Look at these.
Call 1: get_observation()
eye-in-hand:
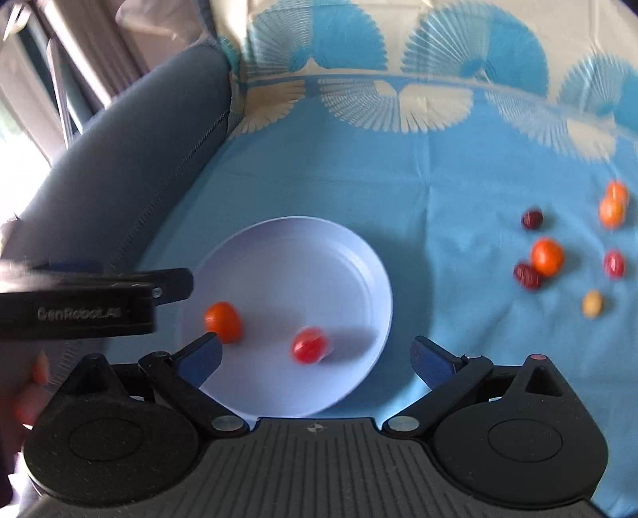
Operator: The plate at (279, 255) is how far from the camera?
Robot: 0.281 metres
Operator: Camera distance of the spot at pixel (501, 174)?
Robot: 0.296 metres
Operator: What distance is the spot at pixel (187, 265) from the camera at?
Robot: 0.297 metres
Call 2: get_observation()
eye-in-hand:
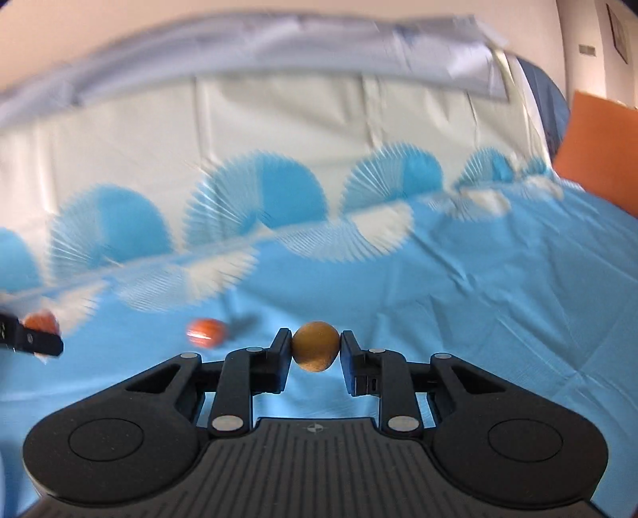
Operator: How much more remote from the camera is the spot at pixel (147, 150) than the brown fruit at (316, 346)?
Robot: 0.284 metres
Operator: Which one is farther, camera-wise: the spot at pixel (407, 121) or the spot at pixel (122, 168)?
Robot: the spot at pixel (407, 121)
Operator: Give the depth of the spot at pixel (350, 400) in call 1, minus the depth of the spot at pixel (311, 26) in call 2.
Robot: -0.215 metres
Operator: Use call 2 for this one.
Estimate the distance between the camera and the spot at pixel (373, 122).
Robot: 0.521 metres
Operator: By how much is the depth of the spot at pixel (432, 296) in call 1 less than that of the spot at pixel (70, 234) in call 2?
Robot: 0.156 metres
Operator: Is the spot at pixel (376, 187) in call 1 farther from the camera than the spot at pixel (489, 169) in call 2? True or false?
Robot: false
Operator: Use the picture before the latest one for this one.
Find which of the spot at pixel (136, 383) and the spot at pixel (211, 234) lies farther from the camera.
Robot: the spot at pixel (211, 234)
